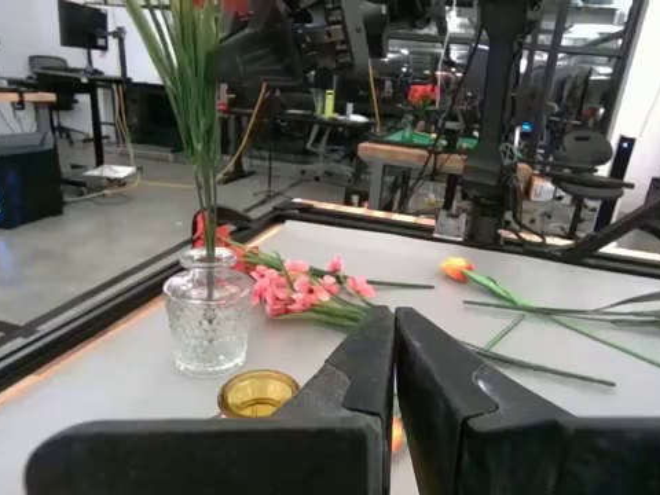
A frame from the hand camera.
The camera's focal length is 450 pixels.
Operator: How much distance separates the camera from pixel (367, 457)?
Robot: 0.04 meters
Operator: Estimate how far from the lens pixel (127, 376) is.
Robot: 0.38 meters
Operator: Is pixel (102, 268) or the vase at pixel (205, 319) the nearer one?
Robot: the vase at pixel (205, 319)
